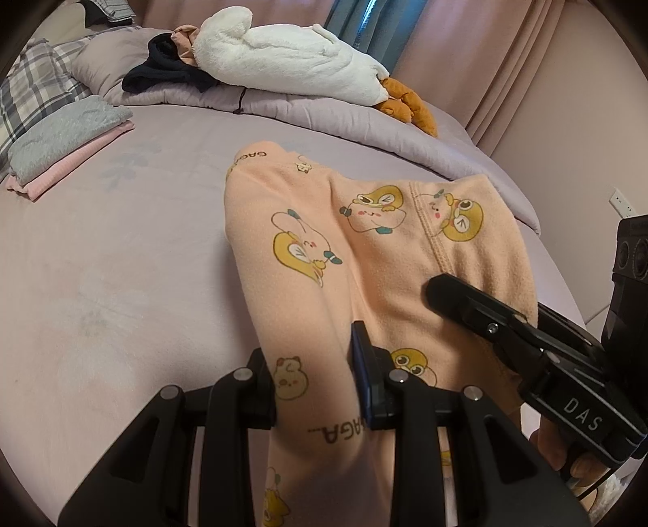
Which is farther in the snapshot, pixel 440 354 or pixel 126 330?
pixel 126 330

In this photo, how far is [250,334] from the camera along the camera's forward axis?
18.4cm

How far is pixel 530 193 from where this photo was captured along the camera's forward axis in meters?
1.021

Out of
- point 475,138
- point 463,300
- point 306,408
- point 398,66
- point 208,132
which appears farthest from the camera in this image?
point 475,138

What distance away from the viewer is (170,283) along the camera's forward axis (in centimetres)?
18.5

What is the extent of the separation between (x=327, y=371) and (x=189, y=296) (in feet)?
0.519

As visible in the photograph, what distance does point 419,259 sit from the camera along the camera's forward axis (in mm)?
121

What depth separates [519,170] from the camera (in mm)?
1078

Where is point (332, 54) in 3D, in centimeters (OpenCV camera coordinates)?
(1.7, -46.5, 39.8)

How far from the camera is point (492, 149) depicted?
119.6cm

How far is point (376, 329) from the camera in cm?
11.9

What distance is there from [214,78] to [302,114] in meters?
0.228

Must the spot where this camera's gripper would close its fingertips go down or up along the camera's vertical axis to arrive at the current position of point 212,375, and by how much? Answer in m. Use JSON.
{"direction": "down", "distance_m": 0.043}

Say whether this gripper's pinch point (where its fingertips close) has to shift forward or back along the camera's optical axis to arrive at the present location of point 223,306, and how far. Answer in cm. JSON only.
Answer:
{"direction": "forward", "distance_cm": 6.0}

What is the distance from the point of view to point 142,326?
0.152 metres

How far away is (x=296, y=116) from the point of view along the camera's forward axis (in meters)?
0.481

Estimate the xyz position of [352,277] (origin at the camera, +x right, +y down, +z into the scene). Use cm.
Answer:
(1.5, 0.6, 13.0)

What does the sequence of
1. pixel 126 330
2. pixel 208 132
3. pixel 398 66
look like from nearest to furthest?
pixel 126 330, pixel 208 132, pixel 398 66

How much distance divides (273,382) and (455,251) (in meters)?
0.105

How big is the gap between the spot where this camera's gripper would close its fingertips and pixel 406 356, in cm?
4.6

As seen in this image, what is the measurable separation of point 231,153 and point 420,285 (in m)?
0.354

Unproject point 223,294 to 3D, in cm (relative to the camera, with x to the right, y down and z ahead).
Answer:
(-8.5, 2.4, 19.8)

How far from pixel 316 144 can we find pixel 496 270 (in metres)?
0.446

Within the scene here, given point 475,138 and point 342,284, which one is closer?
point 342,284

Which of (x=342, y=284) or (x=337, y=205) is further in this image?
(x=337, y=205)

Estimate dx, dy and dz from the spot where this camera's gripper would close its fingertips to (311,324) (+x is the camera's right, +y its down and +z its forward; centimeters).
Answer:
(-0.4, -1.5, -4.9)
